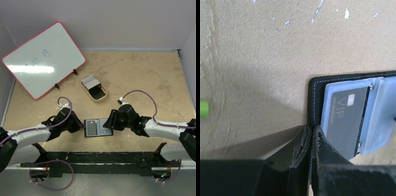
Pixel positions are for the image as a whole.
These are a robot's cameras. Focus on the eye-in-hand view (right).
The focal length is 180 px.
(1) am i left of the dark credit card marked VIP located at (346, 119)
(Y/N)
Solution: Y.
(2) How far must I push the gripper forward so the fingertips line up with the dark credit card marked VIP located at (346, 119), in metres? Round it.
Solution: About 0.02 metres.
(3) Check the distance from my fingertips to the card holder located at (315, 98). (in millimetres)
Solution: Looks like 27 millimetres.
